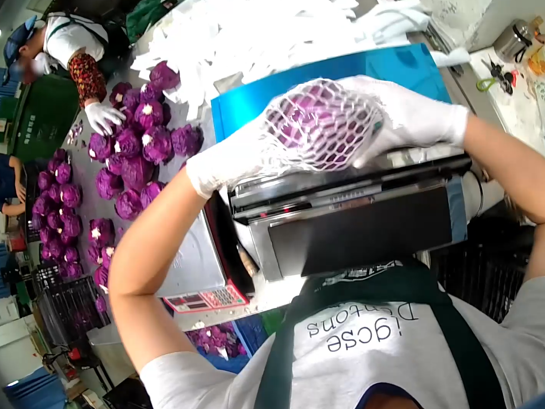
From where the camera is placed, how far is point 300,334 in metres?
0.24

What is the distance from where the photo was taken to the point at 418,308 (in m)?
0.21

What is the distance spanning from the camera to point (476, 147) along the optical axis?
0.16m

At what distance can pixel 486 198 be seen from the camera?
40.4 cm

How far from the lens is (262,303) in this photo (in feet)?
2.15

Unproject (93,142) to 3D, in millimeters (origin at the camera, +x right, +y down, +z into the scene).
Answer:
(-638, -221, 634)

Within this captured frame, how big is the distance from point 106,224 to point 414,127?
3.343 feet

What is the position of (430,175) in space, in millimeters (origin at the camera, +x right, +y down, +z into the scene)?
(306, -61, 384)

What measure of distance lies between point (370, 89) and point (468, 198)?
0.49 m

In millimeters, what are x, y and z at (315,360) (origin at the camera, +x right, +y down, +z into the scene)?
(40, 159, 200)

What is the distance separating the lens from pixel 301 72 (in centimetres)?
44.0

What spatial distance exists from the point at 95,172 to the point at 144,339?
105.9cm

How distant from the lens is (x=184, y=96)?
0.68 m

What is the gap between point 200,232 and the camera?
0.57 metres

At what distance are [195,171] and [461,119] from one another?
0.28 metres

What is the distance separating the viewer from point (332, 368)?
18.6 centimetres

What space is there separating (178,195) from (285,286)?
51.4 centimetres

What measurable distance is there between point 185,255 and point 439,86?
2.333ft
